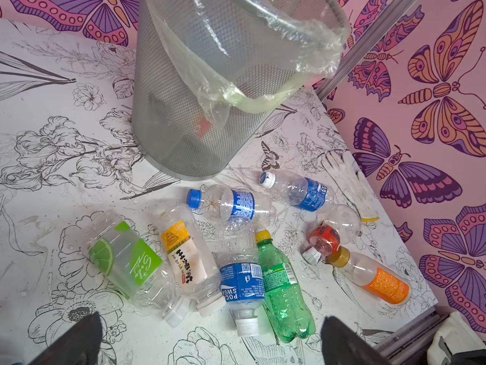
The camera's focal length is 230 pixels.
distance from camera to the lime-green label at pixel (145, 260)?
About 28.5 cm
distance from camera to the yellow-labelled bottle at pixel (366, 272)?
About 45.0 cm
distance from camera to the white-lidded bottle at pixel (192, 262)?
About 31.8 cm
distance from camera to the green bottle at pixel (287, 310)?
About 33.8 cm
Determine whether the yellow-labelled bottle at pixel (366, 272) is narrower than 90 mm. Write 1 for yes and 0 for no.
1
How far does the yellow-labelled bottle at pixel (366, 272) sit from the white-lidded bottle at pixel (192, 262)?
About 36.2 cm
